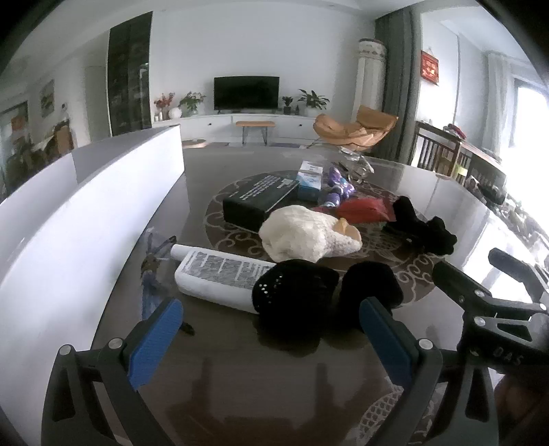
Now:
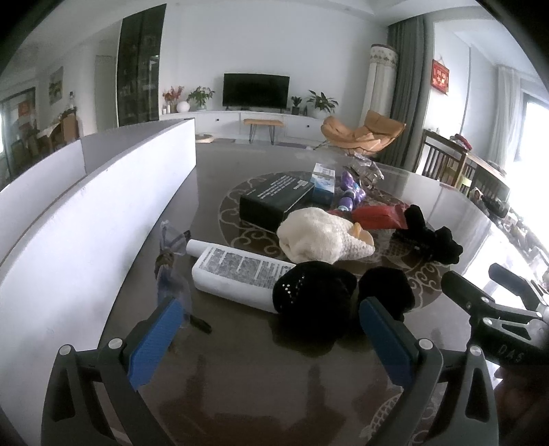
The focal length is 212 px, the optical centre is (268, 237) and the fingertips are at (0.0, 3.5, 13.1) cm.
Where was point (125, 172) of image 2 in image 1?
[112, 182]
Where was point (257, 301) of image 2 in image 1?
[237, 302]
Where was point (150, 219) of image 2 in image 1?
[138, 227]
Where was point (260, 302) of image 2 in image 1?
[240, 303]
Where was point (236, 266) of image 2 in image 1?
[217, 269]
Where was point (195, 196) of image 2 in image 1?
[185, 202]
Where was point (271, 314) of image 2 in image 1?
[251, 314]
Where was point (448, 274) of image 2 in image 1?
[439, 265]
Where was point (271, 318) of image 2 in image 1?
[254, 319]
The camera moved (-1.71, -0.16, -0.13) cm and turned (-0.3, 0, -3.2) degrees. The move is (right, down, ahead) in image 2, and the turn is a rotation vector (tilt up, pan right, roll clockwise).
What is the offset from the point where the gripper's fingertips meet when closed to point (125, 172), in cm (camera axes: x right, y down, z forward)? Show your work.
In image 1: (112, 182)
Lens distortion: too large to triangulate
Estimated depth ≈ 16.7 cm
Right of the camera ≈ -14.2 cm
Down from the camera ≈ -6.5 cm
From the fingertips = (right, down, depth) - fingertips = (-14.2, -6.5, 16.7) - (0.0, 3.5, 13.1) = (-14.2, -10.0, 3.6) cm
Between the fingers? no
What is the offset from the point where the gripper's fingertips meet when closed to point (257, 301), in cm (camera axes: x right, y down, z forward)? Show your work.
In image 1: (237, 302)
Lens distortion: small
With the camera's turn undone = (237, 302) rotated by (0.3, 0, 3.2) degrees = (234, 299)
Parallax in x = 234 - 257 = -23 px
Pixels from centre = 234 - 268 = -34 px
Depth = (focal length · move right - pixels from centre · move ahead) / parallax = (212 · (-1.71) - (-34) · (-0.13)) / (-23) = (-362.52 - 4.42) / (-23) = -366.94 / (-23) = 16.0 cm
Right of the camera ≈ -0.9 cm
Down from the camera ≈ 5.0 cm
From the fingertips = (right, down, depth) - fingertips = (-0.9, 5.0, 16.0) - (0.0, 3.5, 13.1) = (-0.9, 1.5, 2.9) cm
Between the fingers? no
